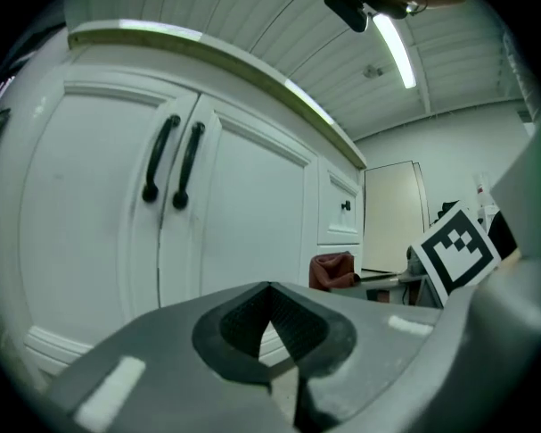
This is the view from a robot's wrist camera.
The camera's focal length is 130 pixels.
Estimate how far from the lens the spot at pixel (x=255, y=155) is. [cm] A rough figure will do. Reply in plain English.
22cm or so.

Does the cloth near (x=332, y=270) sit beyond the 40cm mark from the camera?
no

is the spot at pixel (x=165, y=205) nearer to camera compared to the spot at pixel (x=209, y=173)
yes

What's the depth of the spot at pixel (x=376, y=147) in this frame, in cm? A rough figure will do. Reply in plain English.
Approximately 213cm.

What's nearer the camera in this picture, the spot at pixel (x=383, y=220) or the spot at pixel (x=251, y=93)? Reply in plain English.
The closer one is the spot at pixel (x=251, y=93).

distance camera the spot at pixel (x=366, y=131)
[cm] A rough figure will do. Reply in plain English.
226cm.

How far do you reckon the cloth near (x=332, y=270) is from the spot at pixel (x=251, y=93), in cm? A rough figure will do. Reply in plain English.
35cm or so.

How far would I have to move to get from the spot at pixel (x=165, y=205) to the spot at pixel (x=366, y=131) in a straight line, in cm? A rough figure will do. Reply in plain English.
355cm or so.

